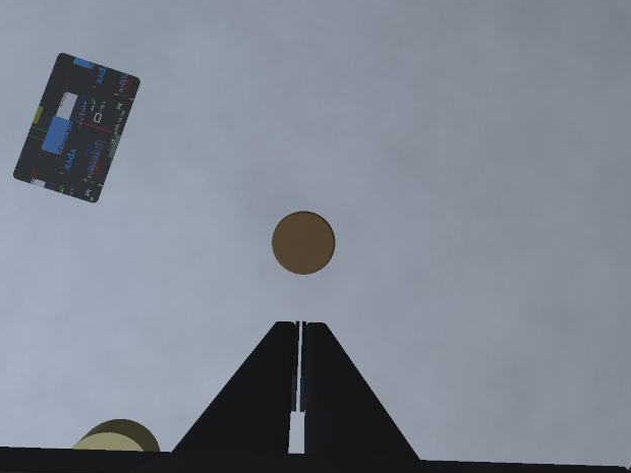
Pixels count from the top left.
Input: From the camera, how far is the point at <574, 380>? Roughly is fine.
Output: 0.28 metres
Input: Give the 3D distance separating the point at <574, 380> and the point at <406, 332>. Roughly is fine.
Output: 0.12 metres
Input: For this image, determine the depth of the cylinder at <303, 242>. Roughly is fine.
Output: 0.23 metres
Input: Can you tell if the card at <76, 128> is more than 0.1 metres away from the camera? Write 1 for yes and 0 for no.
Output: 1
Input: Using depth, how far is the card at <76, 128> from the cylinder at <303, 242>? Roughly is fine.
Output: 0.16 metres
Input: The point at <77, 114> — depth? Roughly is fine.
Output: 0.25 metres
Input: The point at <406, 332> is how far from the camera? Roughly is fine.
Output: 0.27 metres
